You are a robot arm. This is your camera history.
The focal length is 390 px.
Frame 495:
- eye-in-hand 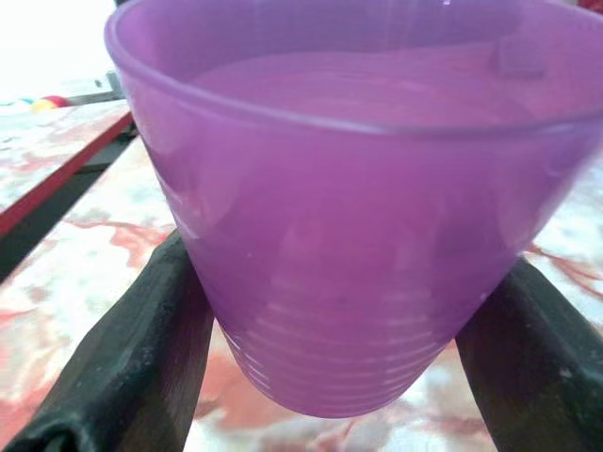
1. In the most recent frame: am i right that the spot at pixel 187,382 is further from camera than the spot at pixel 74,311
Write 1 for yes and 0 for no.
0
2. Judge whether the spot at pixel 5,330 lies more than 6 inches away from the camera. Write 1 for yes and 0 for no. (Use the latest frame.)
1
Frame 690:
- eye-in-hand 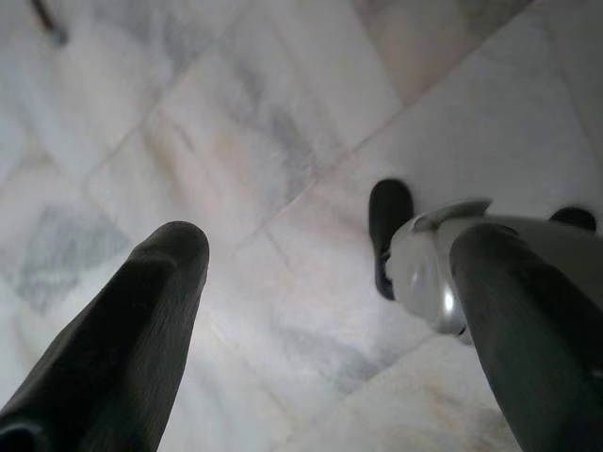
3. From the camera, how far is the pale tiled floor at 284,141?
About 24.9 inches.
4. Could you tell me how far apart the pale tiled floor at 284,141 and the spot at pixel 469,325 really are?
About 22.3 inches.
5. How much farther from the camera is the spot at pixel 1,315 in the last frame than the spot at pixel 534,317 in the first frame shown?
27.1 inches.
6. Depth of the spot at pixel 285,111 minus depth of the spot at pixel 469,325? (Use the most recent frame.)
About 21.0 inches.
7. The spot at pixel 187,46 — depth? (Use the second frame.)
About 25.1 inches.
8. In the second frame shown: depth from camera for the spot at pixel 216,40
About 24.9 inches.
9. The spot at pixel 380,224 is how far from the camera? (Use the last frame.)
About 23.7 inches.
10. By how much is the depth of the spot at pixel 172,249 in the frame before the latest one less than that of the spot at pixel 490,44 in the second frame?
19.9 inches.
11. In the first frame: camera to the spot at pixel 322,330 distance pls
About 2.4 inches.
